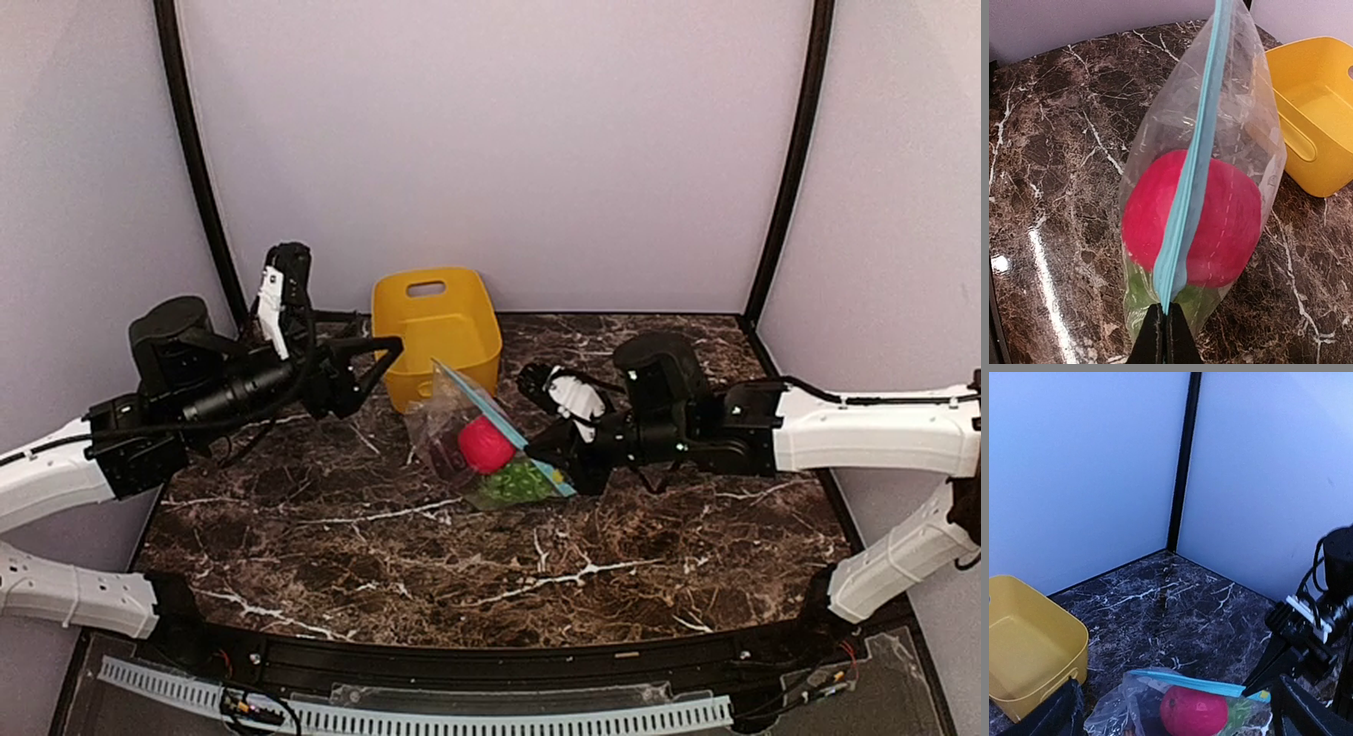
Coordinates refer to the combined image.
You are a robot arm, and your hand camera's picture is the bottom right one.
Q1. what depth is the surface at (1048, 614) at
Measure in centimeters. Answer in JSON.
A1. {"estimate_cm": 47.0}

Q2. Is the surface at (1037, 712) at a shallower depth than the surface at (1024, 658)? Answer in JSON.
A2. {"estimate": true}

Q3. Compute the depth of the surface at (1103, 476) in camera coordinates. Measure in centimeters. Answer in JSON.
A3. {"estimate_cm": 67.9}

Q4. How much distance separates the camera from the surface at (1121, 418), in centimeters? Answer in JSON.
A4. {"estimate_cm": 64.6}

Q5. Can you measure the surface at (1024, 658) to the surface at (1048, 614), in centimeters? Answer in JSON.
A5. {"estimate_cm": 11.2}

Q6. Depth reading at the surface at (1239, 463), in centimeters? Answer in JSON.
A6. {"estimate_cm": 78.9}

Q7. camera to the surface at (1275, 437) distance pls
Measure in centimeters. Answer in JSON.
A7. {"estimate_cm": 68.5}

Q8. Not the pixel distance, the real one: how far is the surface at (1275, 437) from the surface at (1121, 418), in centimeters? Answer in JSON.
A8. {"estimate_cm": 45.0}

